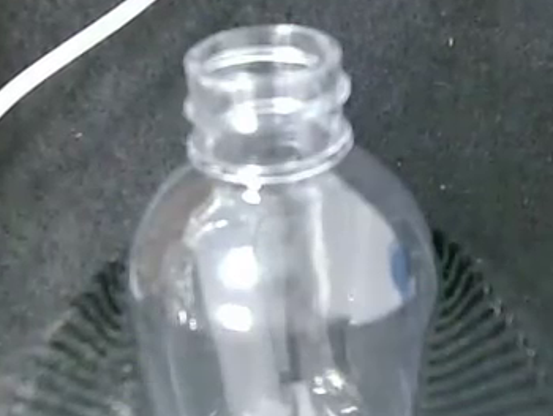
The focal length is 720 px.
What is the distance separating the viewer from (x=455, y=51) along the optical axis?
0.149 m

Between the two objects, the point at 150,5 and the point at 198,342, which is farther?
the point at 150,5

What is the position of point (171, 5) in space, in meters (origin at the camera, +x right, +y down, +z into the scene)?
(-0.022, -0.042, 0.149)

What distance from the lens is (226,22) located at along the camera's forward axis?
149 mm

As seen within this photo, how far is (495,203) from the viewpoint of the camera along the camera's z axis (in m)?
0.154

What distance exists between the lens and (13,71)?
0.151 m

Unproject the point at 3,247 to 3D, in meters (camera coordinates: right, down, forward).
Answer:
(-0.057, 0.008, 0.157)

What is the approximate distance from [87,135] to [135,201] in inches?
0.67

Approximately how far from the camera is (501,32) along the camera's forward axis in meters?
0.149

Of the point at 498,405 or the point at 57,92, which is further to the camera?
the point at 57,92

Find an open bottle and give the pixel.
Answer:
[280, 321]

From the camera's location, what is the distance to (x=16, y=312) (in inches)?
6.25

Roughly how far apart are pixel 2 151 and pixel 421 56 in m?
0.090

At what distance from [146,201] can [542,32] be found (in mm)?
92

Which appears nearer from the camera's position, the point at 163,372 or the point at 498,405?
the point at 498,405

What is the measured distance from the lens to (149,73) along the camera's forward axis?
0.151 meters

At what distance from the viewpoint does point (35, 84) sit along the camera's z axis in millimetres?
150
